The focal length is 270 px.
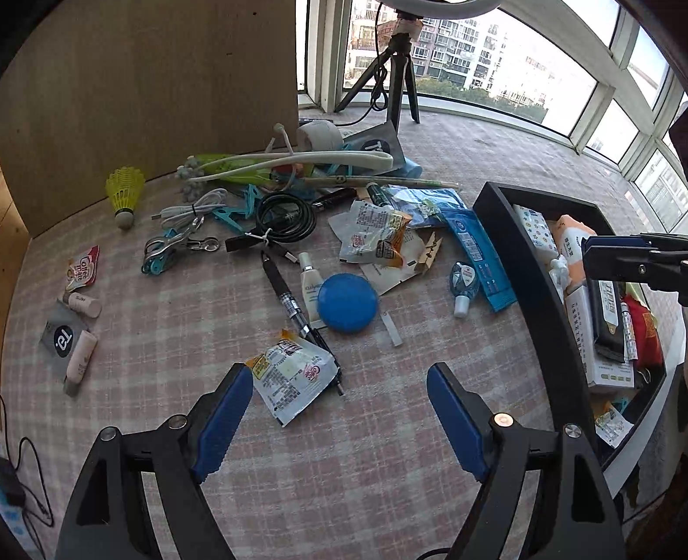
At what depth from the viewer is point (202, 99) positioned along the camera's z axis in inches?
9.79

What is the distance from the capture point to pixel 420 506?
145 millimetres

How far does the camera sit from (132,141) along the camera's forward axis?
0.800ft

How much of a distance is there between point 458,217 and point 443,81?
16.43 inches

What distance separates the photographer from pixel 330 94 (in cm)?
37.9

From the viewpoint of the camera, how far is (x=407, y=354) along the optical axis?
211 mm

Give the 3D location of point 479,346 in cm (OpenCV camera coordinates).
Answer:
(12.5, 6.0, 21.9)

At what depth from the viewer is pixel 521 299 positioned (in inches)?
9.53

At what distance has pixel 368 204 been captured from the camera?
24.7 centimetres

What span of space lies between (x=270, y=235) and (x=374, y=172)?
0.482ft

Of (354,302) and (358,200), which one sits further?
(358,200)

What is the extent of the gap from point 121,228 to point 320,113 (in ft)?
1.204

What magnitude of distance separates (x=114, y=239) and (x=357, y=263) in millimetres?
304

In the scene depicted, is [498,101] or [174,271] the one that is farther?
[498,101]

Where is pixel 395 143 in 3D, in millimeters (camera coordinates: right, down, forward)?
(62, -166, 293)

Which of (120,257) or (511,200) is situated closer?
(120,257)

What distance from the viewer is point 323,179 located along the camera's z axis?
27.0cm
